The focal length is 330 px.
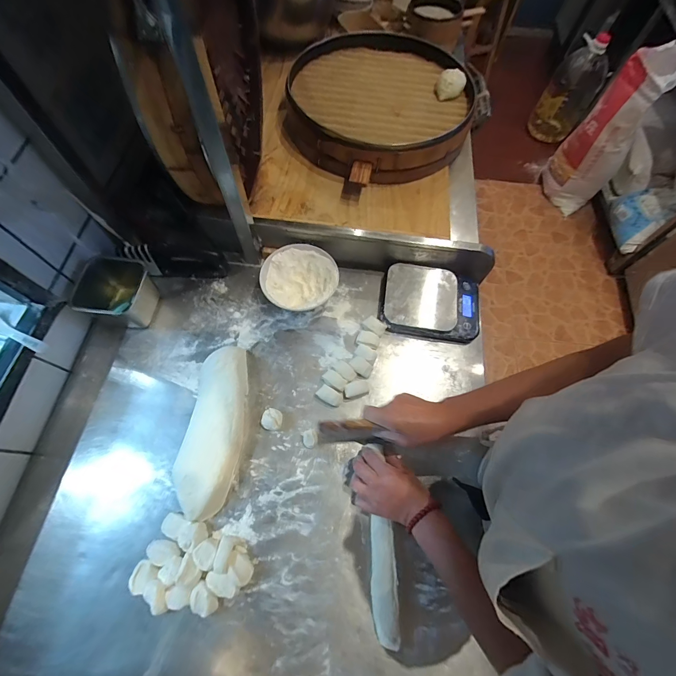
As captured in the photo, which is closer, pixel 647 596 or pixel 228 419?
pixel 647 596

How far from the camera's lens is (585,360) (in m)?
0.395

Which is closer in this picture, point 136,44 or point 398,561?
point 136,44

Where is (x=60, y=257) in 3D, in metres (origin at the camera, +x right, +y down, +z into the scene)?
(-0.475, -0.138, 0.565)

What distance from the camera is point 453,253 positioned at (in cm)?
65.3

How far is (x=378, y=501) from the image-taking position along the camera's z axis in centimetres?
49.7

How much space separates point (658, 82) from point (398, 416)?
1.669m

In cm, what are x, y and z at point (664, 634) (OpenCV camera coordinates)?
(16.9, 15.4, 17.1)

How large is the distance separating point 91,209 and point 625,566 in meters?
0.777

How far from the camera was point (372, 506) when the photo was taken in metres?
0.507

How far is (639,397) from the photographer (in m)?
0.230

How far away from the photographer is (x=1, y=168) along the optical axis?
17.58 inches

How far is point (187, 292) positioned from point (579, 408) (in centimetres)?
66.4

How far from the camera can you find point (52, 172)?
515 millimetres

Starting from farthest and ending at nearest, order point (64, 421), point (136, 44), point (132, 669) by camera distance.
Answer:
1. point (64, 421)
2. point (132, 669)
3. point (136, 44)

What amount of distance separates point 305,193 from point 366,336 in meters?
0.405

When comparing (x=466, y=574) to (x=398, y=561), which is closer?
(x=466, y=574)

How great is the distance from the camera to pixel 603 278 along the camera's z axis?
5.037 ft

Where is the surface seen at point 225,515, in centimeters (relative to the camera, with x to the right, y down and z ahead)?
(-18.2, 28.7, 53.3)

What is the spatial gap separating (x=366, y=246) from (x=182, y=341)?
40.7 cm

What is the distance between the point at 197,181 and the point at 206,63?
0.204 metres

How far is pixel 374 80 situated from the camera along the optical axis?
2.894 feet

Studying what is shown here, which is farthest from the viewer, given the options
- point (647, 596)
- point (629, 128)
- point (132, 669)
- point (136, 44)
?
point (629, 128)
